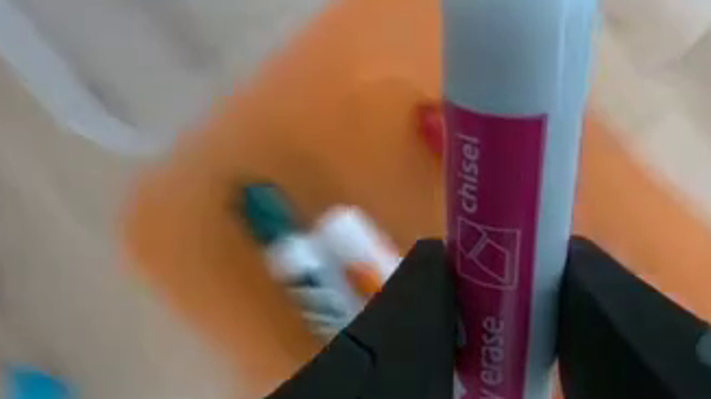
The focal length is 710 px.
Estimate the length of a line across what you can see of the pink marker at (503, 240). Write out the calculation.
Actual size ≈ 1.6 cm
Edge pixels: (446, 240), (570, 240)
Apparent size = 570 - 446 = 124 px
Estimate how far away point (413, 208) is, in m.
0.276
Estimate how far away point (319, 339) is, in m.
0.260
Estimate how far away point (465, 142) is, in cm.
8.4
